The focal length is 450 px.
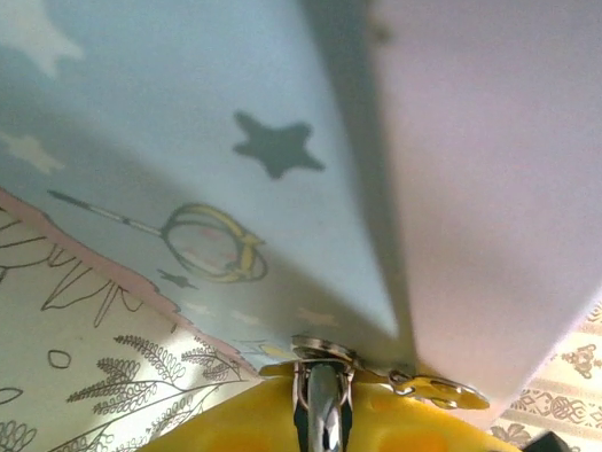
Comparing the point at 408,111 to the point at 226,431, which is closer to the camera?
the point at 408,111

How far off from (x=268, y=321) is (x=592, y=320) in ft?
2.135

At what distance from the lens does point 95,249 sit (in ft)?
0.249

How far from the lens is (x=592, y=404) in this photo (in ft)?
1.896

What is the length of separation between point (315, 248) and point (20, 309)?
0.049 meters

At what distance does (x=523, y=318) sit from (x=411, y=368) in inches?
1.11

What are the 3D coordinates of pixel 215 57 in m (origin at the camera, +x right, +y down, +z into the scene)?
(-0.008, -0.015, 0.041)

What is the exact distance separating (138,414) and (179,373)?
0.015 m

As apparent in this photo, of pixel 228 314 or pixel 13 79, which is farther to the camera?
pixel 228 314

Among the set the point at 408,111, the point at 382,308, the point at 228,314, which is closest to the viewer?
the point at 408,111

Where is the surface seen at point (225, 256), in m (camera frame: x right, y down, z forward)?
(-0.011, 0.005, 0.068)

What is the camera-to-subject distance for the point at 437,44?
3.5 centimetres

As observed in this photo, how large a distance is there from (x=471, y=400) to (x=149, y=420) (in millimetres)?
73

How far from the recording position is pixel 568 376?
23.23 inches

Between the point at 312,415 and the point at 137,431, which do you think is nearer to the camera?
the point at 312,415

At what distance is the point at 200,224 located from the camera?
62 millimetres

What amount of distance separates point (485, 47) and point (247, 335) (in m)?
0.078

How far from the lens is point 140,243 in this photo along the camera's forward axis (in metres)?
0.071

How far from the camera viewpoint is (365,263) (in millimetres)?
59

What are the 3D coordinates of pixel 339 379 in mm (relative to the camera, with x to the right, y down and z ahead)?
(7, 28, 82)

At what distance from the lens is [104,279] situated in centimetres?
8.6

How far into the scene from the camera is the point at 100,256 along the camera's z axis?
0.256 feet

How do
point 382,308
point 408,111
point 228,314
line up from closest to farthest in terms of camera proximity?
point 408,111, point 382,308, point 228,314
